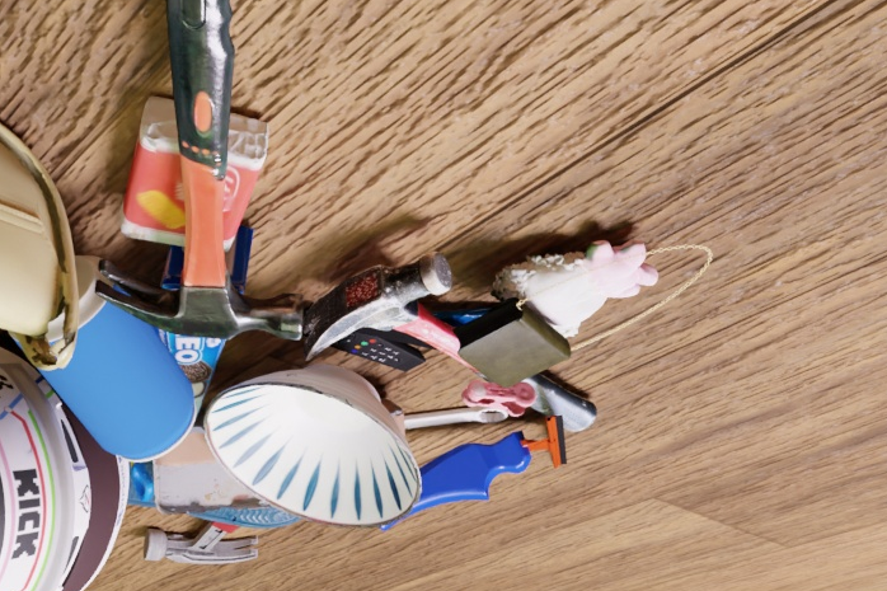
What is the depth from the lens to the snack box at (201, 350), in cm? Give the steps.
Opposite edges: (244, 223), (195, 416)
Actual size across the view ≈ 15.1 cm
Size in the image = sqrt((244 - 195)^2 + (416 - 223)^2) = 199 px
Focal length ≈ 1170 px
Distance from the camera = focal length * actual size / size in the image = 1170 * 15.1 / 199 = 88.8 cm
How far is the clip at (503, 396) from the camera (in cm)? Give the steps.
Opposite edges: (462, 394), (535, 400)
Actual size across the view ≈ 5.8 cm
Size in the image = sqrt((535 - 462)^2 + (400 - 394)^2) = 73 px
Distance from the camera = focal length * actual size / size in the image = 1170 * 5.8 / 73 = 93.0 cm
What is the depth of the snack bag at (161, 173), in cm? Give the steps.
Opposite edges: (172, 100), (142, 240)
Actual size across the view ≈ 9.1 cm
Size in the image = sqrt((172 - 142)^2 + (240 - 100)^2) = 143 px
Distance from the camera = focal length * actual size / size in the image = 1170 * 9.1 / 143 = 74.5 cm
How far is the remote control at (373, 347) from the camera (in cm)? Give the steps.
Opposite edges: (309, 345), (425, 360)
Actual size across the view ≈ 9.5 cm
Size in the image = sqrt((425 - 309)^2 + (360 - 345)^2) = 117 px
Distance from the camera = focal length * actual size / size in the image = 1170 * 9.5 / 117 = 95.0 cm
